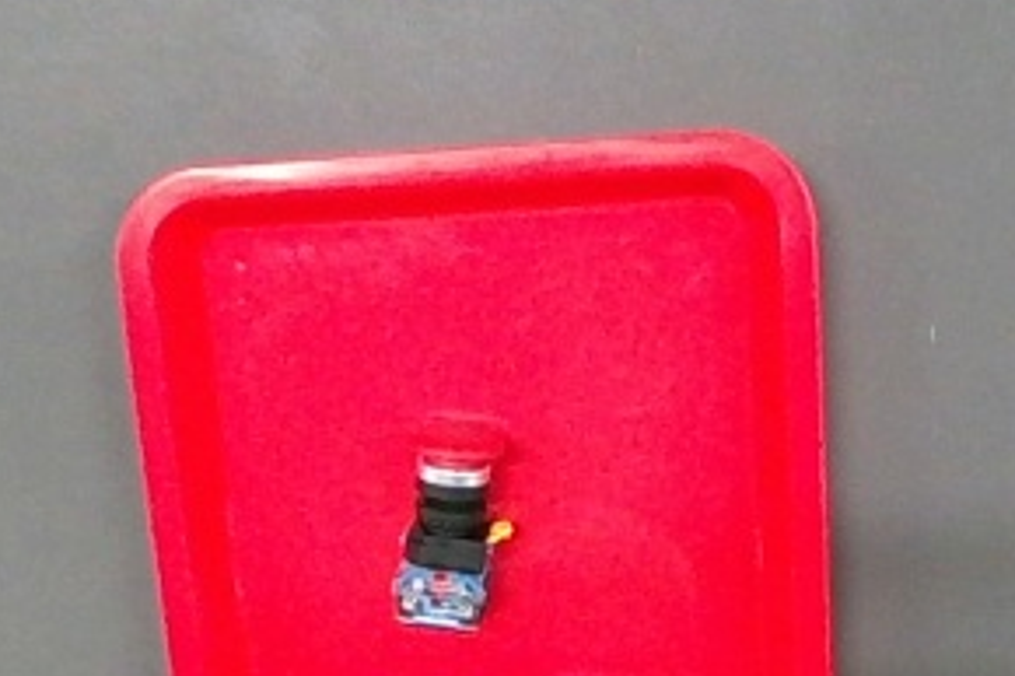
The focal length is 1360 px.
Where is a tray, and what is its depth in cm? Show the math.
Position in the image: (281, 523)
Edges: (159, 580), (826, 536)
Size in pixels = √((826 − 159)² + (580 − 536)²) = 668 px
Real size ≈ 26.8 cm
Depth = focal length × real size / size in pixels = 1360 × 26.8 / 668 = 54.6 cm
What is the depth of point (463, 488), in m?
0.54
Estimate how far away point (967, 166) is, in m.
0.53
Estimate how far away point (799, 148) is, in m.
0.53
